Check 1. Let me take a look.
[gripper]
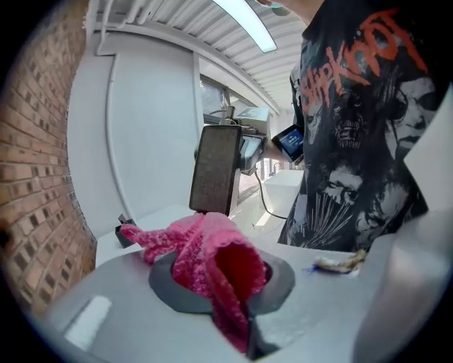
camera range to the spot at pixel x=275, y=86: 232cm
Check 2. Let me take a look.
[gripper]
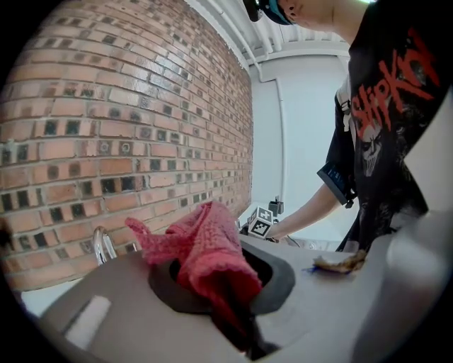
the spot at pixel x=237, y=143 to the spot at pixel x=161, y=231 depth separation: 55cm
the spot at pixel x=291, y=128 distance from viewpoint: 104cm
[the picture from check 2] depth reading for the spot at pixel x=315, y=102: 84cm
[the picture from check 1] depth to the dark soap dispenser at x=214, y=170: 14cm
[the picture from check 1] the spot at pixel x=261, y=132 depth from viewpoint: 21cm
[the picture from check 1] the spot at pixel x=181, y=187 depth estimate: 111cm
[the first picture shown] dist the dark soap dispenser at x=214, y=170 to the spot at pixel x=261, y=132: 14cm
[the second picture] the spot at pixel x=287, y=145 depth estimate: 109cm
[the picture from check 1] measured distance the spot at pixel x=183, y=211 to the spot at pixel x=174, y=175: 41cm
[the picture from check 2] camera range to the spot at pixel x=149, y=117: 32cm
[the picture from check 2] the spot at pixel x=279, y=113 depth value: 108cm
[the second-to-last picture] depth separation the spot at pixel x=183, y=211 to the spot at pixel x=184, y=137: 24cm
